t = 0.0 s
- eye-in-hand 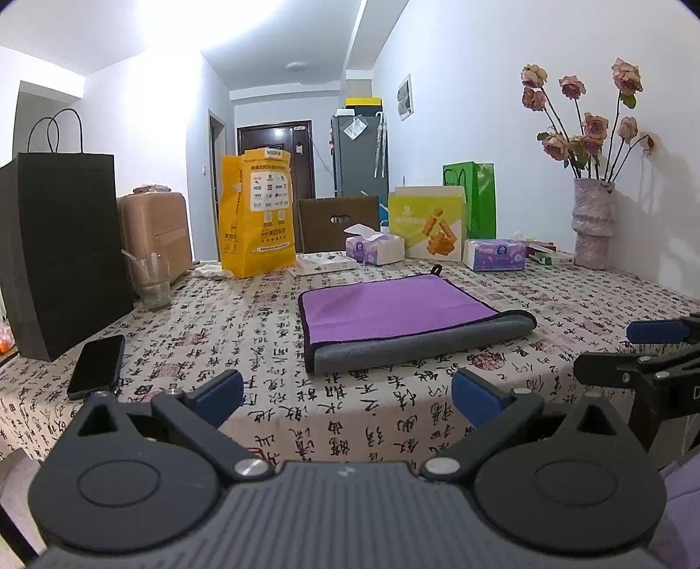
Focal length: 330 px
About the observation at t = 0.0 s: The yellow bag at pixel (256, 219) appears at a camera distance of 29.2 inches.
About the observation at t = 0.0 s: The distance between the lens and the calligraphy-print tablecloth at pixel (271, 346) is 16.0 inches.
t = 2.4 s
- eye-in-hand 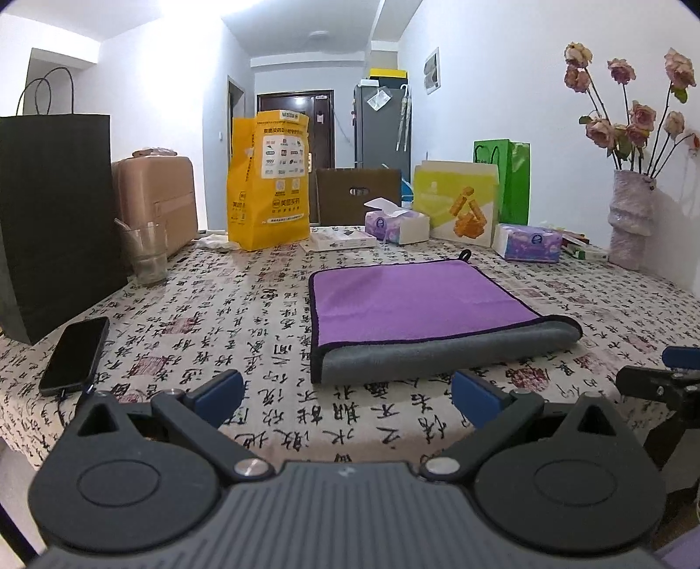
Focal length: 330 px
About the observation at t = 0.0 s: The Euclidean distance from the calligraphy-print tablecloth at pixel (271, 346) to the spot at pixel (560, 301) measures 19.3 inches.
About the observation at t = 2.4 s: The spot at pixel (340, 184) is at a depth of 56.7 inches.
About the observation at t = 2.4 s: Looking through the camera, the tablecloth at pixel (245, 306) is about 16.8 inches away.
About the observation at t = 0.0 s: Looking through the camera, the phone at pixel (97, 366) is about 12.9 inches away.
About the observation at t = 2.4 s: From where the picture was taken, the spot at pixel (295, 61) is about 153.1 inches away.
